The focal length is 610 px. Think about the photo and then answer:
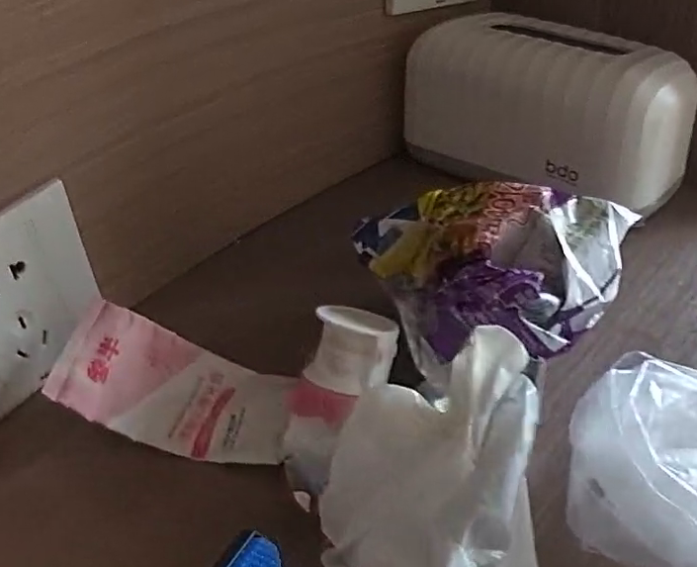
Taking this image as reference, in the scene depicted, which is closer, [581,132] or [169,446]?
[169,446]

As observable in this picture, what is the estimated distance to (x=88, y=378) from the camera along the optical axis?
0.772 feet

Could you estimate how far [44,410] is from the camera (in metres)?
0.26

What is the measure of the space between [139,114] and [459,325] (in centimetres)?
18.1

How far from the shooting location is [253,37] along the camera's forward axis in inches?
11.68

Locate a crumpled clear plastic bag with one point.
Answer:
(687,475)

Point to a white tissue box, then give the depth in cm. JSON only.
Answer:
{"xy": [549, 109], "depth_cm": 30.6}

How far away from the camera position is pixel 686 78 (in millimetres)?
299

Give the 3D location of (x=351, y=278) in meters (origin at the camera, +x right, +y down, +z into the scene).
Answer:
(0.001, -0.002, 0.306)

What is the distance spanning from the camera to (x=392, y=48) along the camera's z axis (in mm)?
369

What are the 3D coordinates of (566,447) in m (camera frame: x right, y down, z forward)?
(0.079, 0.060, 0.207)

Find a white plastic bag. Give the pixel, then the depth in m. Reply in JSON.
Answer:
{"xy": [449, 554], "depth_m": 0.141}

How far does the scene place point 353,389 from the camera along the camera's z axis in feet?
0.67

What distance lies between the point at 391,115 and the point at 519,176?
103 millimetres

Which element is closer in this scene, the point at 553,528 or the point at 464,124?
the point at 553,528

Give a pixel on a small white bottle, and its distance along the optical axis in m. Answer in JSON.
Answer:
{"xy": [340, 376], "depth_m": 0.207}

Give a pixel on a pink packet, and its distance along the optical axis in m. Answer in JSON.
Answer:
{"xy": [162, 386], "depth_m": 0.246}

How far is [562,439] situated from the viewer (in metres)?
0.21

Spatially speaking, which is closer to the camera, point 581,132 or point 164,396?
point 164,396

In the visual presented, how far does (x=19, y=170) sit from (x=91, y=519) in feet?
0.48

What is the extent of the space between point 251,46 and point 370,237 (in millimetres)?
132

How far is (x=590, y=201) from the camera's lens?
0.789 ft
